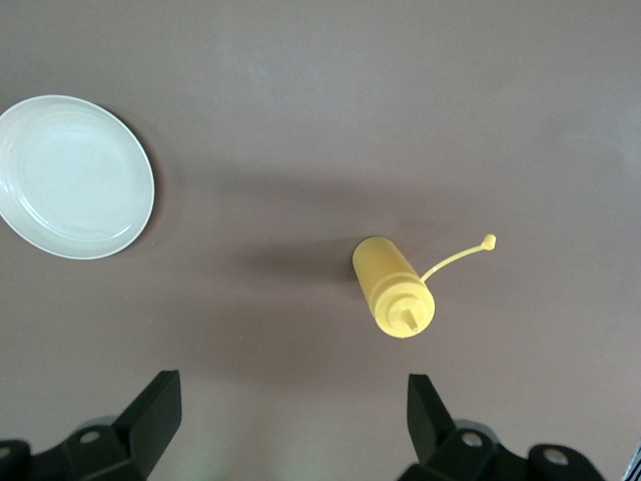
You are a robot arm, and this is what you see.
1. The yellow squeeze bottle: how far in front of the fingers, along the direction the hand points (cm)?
21.6 centimeters.
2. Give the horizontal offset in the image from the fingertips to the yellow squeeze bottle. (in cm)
Right 8.8 centimeters.
